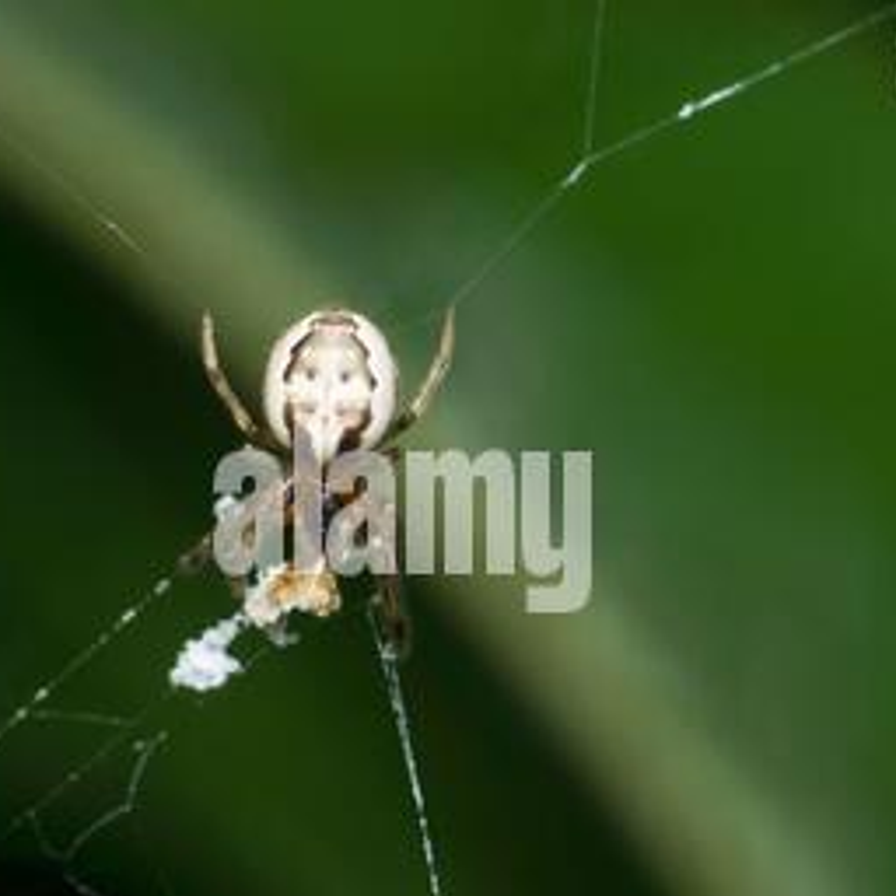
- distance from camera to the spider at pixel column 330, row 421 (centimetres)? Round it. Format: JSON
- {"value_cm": 14}
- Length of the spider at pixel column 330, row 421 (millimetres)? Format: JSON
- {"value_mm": 14}
